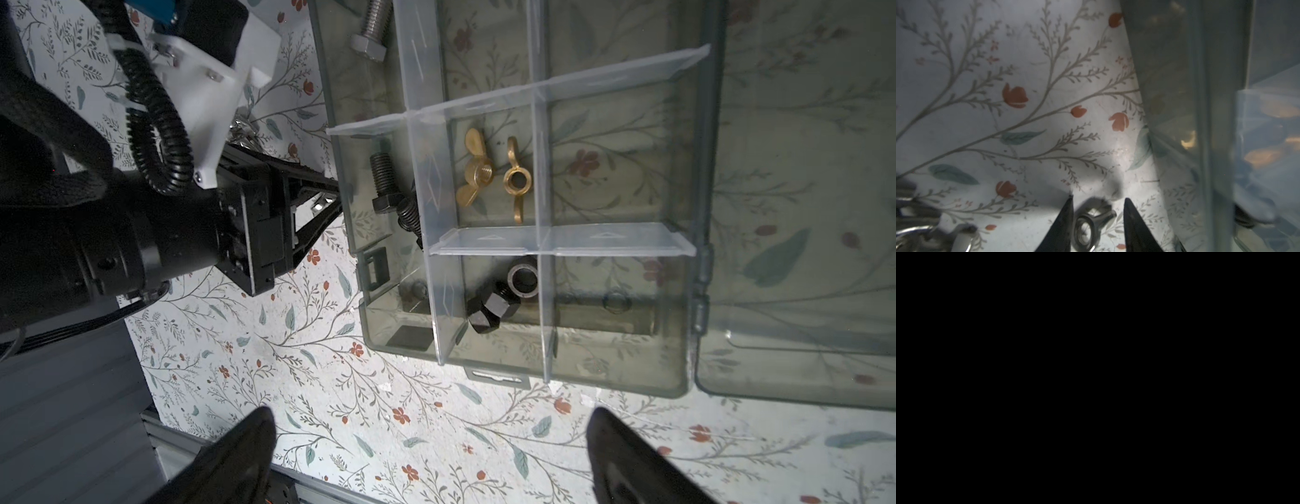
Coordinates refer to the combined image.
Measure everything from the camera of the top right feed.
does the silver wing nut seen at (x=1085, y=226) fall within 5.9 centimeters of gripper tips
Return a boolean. true
